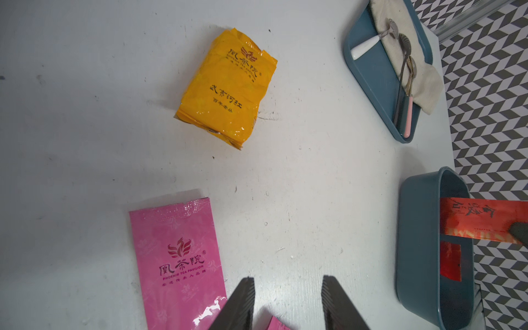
Q: With only the camera's flash as light, would the spoon at pixel [360, 49] receive more flash light than the pink sachet at pixel [173, 230]?
A: no
Q: When the spoon at pixel [360, 49] is spotted before the pink sachet at pixel [173, 230] during a straight side-to-side glance across the photo, toward which side, left or right, is the glance moving?
A: left
Q: Suppose you stand behind the camera facing the same way. Which shoulder, right or left, is the spoon at pixel [360, 49] closer to?
A: right
